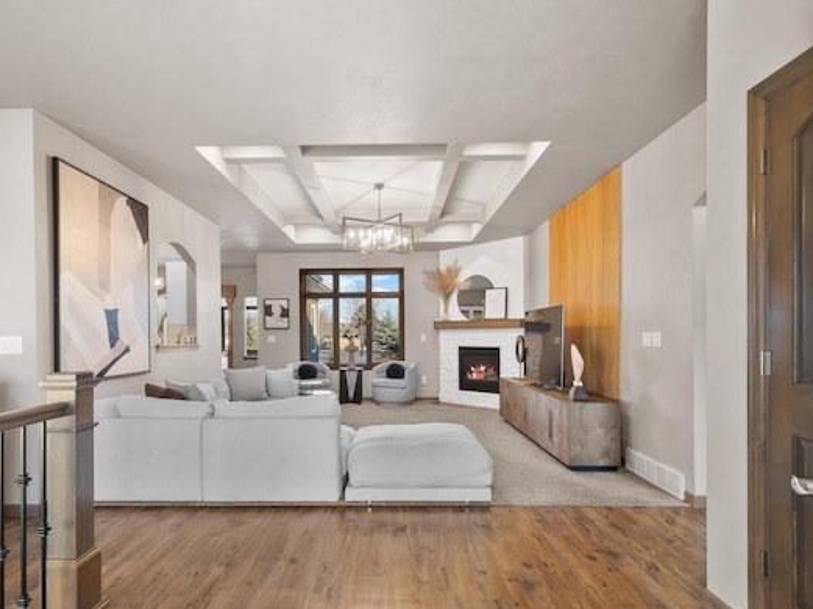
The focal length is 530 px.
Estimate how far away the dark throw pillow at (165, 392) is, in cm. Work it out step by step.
Edges: (144, 390), (186, 396)
Physical size ~ 34.8 cm
Size in pixels = sqrt((186 - 144)**2 + (396 - 390)**2) = 42 px
Depth = focal length * physical size / size in pixels = 530 * 34.8 / 42 = 439.1 cm
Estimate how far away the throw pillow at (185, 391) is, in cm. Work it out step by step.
Edges: (165, 381), (207, 400)
Physical size ~ 40.5 cm
Size in pixels = sqrt((207 - 165)**2 + (400 - 381)**2) = 46 px
Depth = focal length * physical size / size in pixels = 530 * 40.5 / 46 = 466.6 cm
